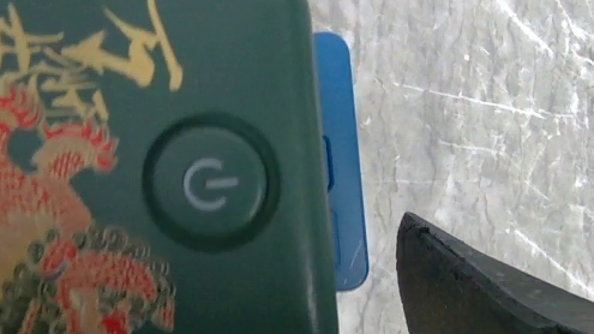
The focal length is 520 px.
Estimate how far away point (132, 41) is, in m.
0.056
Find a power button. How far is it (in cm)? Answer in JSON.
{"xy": [209, 173], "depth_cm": 5.6}
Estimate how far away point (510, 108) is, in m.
0.255
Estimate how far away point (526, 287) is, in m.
0.091
